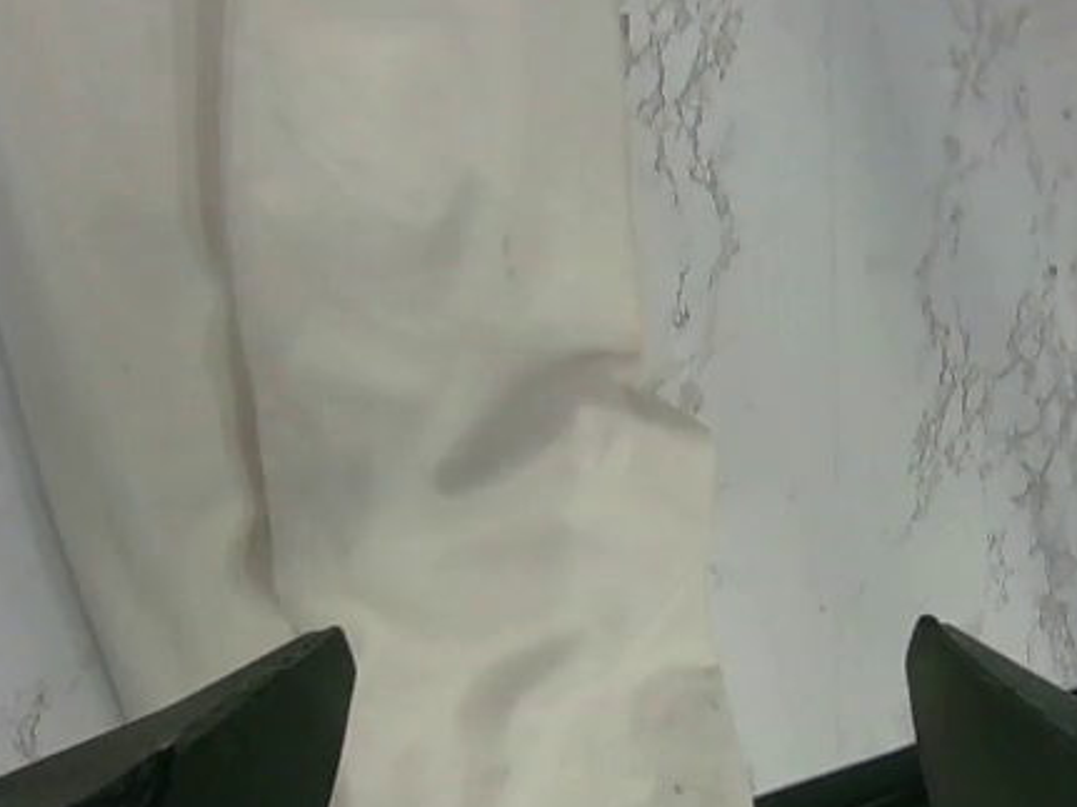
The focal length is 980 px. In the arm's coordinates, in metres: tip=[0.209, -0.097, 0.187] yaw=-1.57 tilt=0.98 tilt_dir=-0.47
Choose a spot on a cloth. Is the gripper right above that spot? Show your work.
Cloth: pixel (296, 163)
Going straight down, the gripper lands at: (299, 562)
Gap right in the image ≈ -0.001 m
Gap up in the image ≈ 0.118 m
Image right, in the arm's axes = (cos(yaw), sin(yaw)) = (cos(-1.57), sin(-1.57)) = (0.001, -1.000)
Image up, in the arm's axes = (-sin(yaw), cos(yaw)) = (1.000, 0.001)
Move = gap right × image right + gap up × image up = -0.001 × (0.001, -1.000) + 0.118 × (1.000, 0.001) = (0.118, 0.001) m
Goal = tip + move = (0.209, -0.097) + (0.118, 0.001) = (0.327, -0.096) m
Distance to move = √(0.118² + 0.001²) = 0.118 m
Lined up (within 0.02 m)? 0.118 ≥ 0.02, so no
